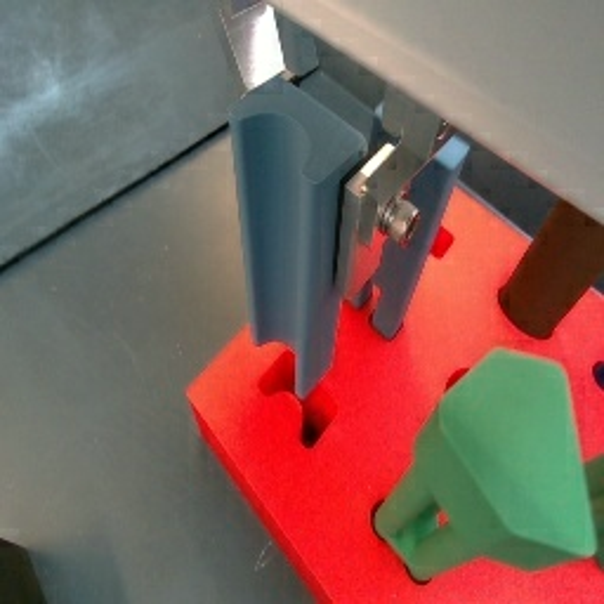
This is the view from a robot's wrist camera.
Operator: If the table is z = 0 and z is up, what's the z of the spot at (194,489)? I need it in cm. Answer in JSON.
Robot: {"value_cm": 0.0}
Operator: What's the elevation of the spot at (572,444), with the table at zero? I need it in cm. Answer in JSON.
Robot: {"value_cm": 15.1}
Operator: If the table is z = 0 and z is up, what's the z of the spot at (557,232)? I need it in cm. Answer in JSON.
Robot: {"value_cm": 10.5}
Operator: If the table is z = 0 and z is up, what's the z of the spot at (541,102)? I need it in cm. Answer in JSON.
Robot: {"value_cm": 21.0}
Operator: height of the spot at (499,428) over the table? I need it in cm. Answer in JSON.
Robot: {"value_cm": 15.1}
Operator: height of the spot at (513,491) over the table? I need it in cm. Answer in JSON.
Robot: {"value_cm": 15.0}
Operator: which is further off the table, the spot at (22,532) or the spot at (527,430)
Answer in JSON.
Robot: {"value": "spot at (527,430)"}
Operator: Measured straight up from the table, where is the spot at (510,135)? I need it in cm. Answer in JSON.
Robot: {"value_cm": 20.4}
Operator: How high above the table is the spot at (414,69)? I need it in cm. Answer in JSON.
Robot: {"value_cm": 20.5}
